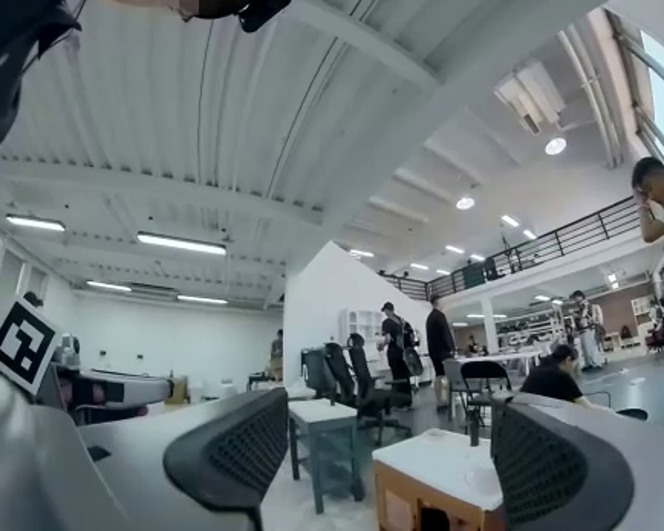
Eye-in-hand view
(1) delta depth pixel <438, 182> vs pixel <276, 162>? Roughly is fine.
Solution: 4.4 m
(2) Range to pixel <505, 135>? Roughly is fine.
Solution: 4.3 m
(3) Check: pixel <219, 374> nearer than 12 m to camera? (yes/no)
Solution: yes
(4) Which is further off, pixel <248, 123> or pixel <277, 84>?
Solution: pixel <248, 123>
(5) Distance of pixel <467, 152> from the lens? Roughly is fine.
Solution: 5.1 m
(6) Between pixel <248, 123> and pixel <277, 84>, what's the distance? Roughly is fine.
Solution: 0.4 m
